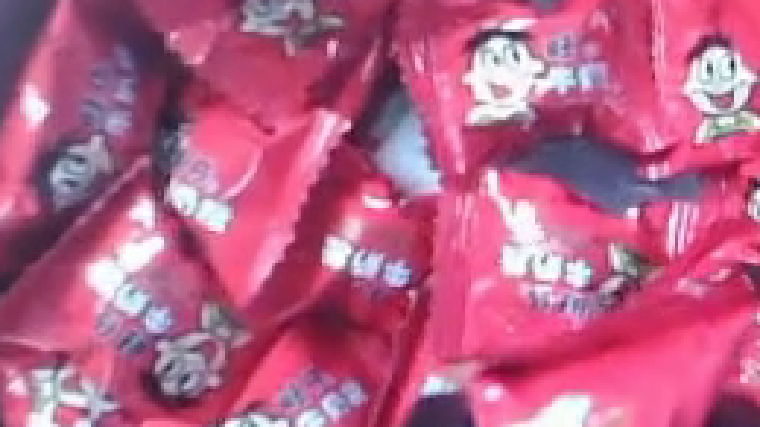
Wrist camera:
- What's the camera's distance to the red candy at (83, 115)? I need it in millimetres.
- 200 mm, roughly.
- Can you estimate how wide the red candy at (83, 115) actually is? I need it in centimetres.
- Looks like 2 cm.
